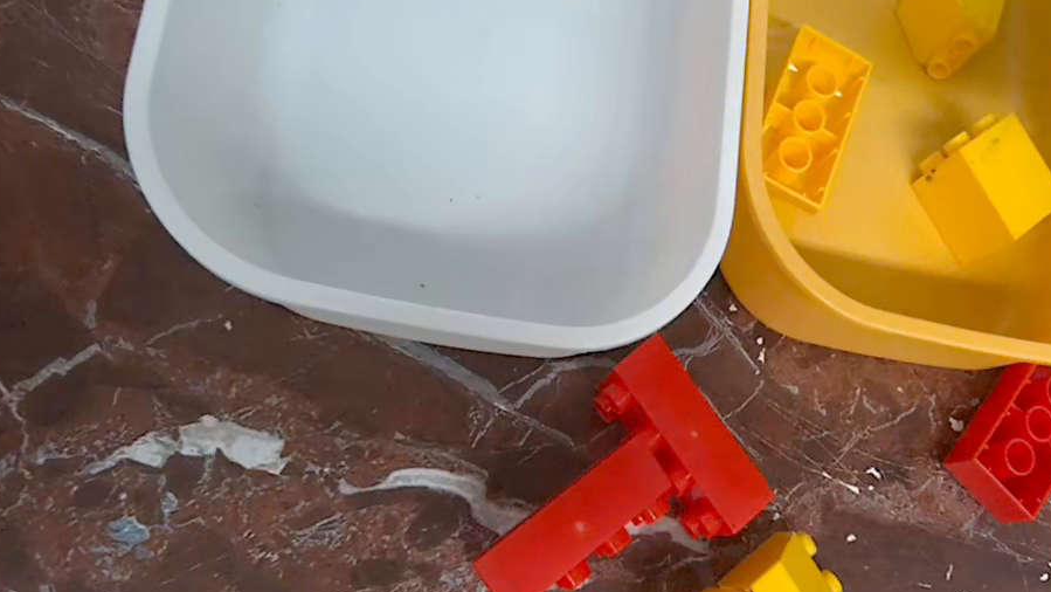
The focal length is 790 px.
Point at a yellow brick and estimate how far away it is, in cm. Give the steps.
Location: (983, 186)
Edge pixels: (954, 139), (1019, 236)
Apparent size = √((1019 - 954)² + (236 - 139)²) = 117 px
Real size ≈ 4.2 cm
Depth = focal length · real size / apparent size = 790 · 4.2 / 117 = 28.4 cm
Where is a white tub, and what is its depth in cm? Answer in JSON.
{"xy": [438, 59], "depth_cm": 28.7}
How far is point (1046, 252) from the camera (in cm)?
32.2
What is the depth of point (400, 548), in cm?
25.6
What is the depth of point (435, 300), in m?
0.27
